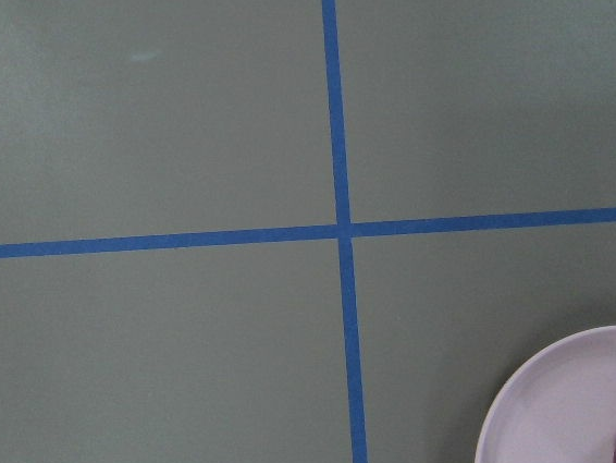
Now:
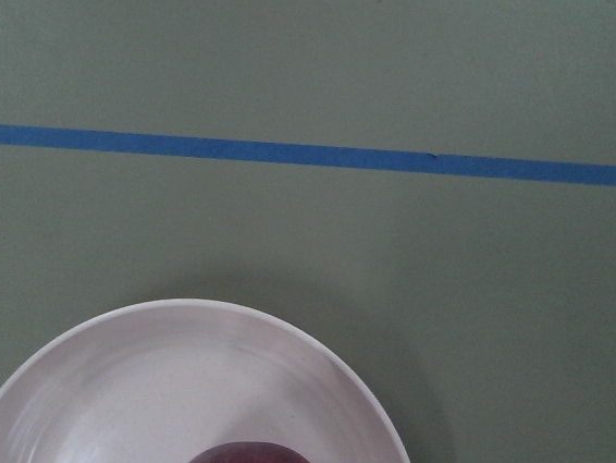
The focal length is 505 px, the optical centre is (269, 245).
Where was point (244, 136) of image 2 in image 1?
[596, 206]
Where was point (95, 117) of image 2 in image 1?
[486, 206]
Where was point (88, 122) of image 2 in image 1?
[482, 210]
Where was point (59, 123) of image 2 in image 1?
[461, 214]
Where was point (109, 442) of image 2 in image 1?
[548, 432]
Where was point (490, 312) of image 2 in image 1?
out of view
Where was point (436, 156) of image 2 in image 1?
out of view
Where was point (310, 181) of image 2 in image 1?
out of view
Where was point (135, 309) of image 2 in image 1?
[575, 338]
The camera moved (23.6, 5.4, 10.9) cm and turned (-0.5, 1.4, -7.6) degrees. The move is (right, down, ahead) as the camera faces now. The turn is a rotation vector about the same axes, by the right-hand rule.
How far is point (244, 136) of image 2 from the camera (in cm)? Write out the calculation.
Same point in image 1: (596, 206)
Lens distortion: small
Corrected for the turn = (596, 206) rotated by (0.5, -1.4, 7.6) degrees = (581, 244)
Shift in x = 581 - 244 = 337 px
Pixels from centre = 581 - 269 = 312 px
Depth = (focal length * move right - pixels from centre * move ahead) / shift = (505 * 23.6 - 312 * 10.9) / 337 = (11918 - 3400.8) / 337 = 8517.2 / 337 = 25.3 cm
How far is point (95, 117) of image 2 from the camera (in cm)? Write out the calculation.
Same point in image 1: (486, 206)
Lens distortion: small
Corrected for the turn = (486, 206) rotated by (0.5, -1.4, 7.6) degrees = (475, 230)
Shift in x = 475 - 95 = 380 px
Pixels from centre = 475 - 269 = 206 px
Depth = (focal length * move right - pixels from centre * move ahead) / shift = (505 * 23.6 - 206 * 10.9) / 380 = (11918 - 2245.4) / 380 = 9672.6 / 380 = 25.5 cm
